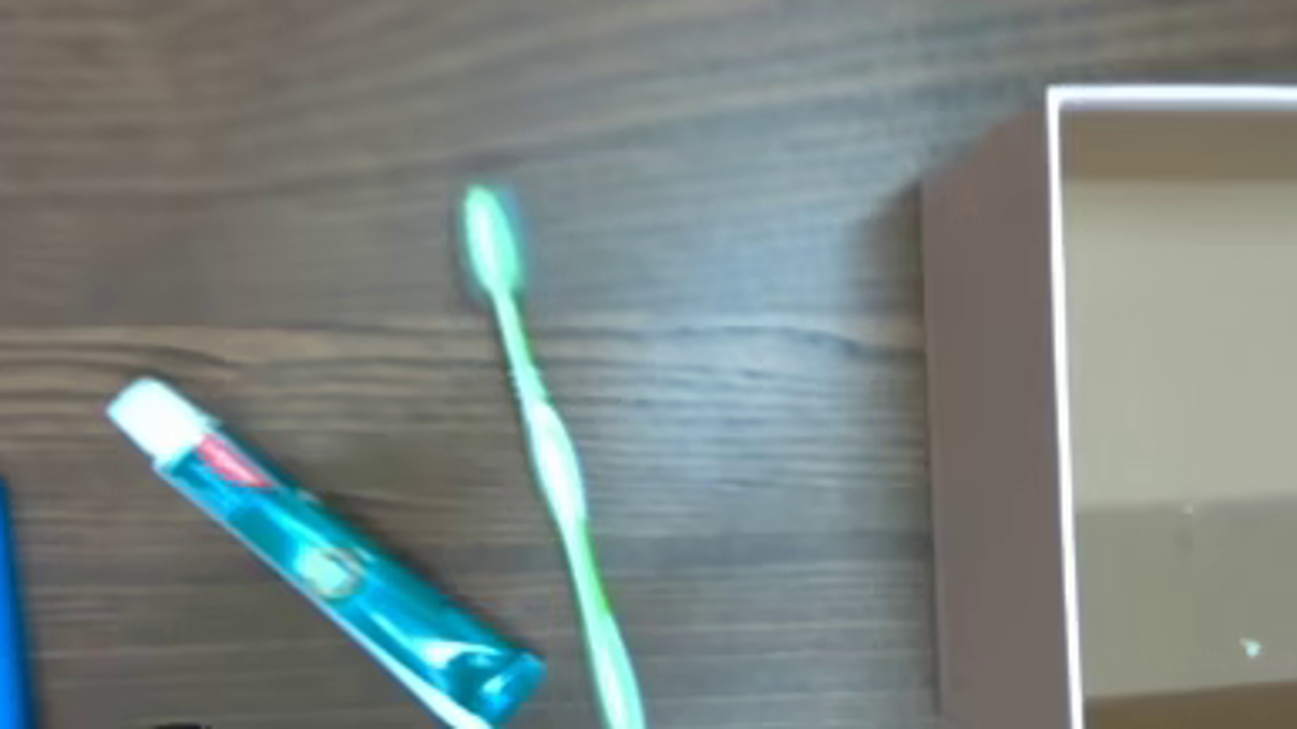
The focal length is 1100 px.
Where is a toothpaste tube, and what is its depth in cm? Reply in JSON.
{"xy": [462, 666], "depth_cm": 33.4}
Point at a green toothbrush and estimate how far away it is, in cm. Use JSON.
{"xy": [488, 226], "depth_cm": 32.9}
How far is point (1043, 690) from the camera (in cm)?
28.2
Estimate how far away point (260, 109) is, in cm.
33.8
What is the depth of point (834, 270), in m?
0.367
